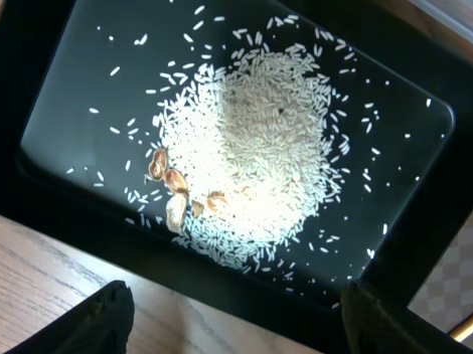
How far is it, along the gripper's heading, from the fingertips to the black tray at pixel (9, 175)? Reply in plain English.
Only counting the approach direction, the black tray at pixel (9, 175) is forward of the fingertip plane by 110 millimeters.
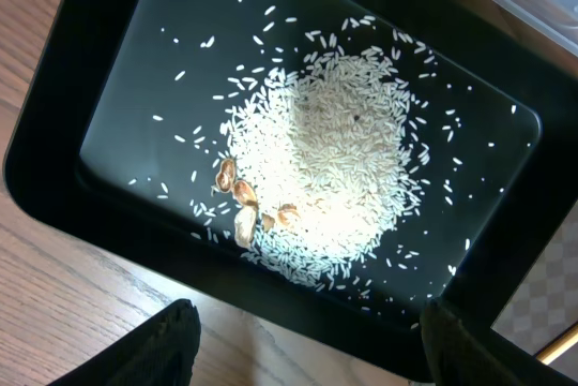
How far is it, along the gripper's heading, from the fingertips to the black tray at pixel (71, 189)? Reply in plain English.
Only counting the approach direction, the black tray at pixel (71, 189) is forward of the fingertip plane by 111 millimeters.
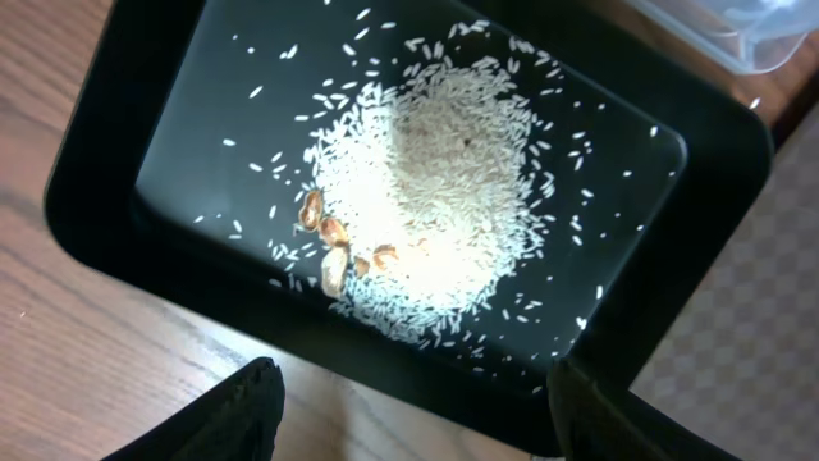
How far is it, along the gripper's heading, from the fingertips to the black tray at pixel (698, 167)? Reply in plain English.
Only counting the approach direction, the black tray at pixel (698, 167) is forward of the fingertip plane by 135 millimeters.
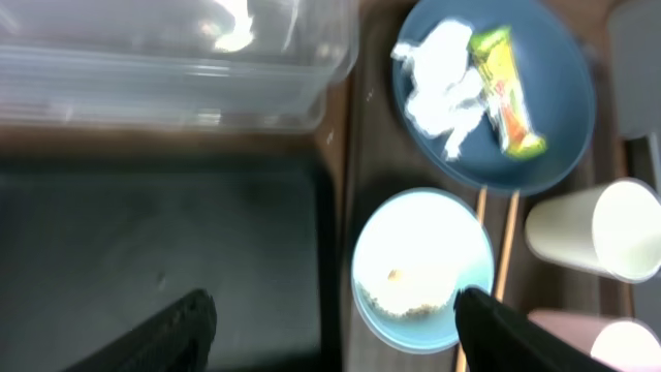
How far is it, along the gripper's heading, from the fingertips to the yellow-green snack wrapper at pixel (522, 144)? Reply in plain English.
Only counting the approach direction, the yellow-green snack wrapper at pixel (522, 144) is forward of the fingertip plane by 242 millimeters.
